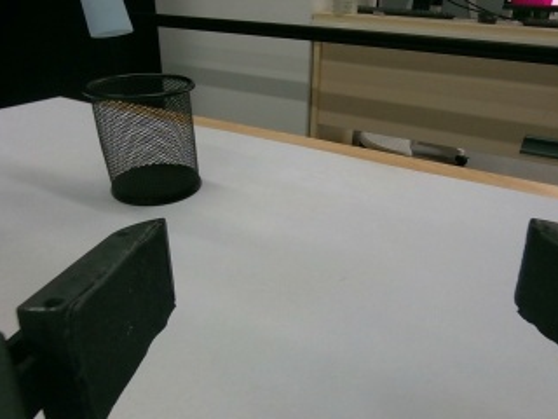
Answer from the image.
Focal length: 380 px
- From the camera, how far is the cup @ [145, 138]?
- 311 millimeters
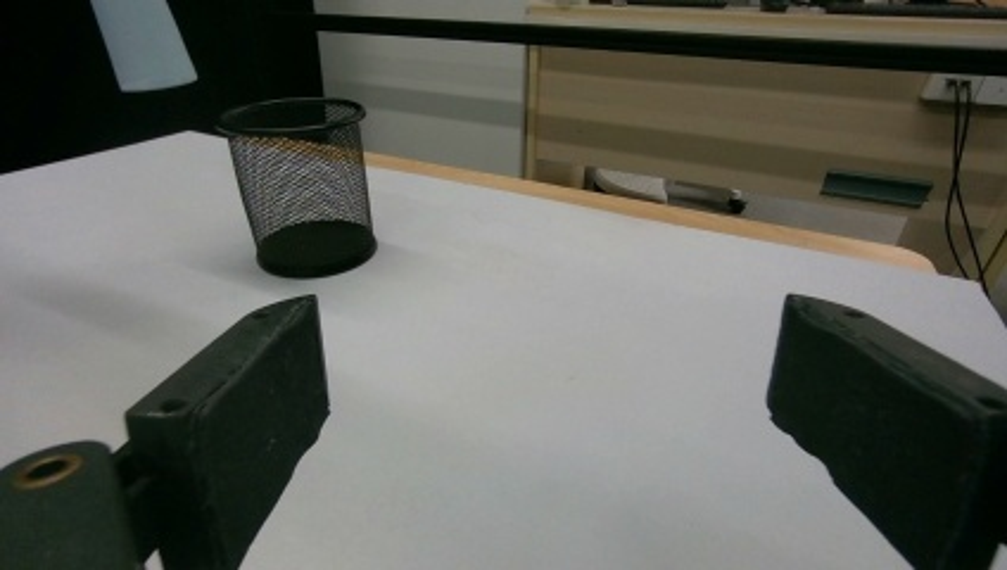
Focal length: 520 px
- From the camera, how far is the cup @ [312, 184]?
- 314 millimeters
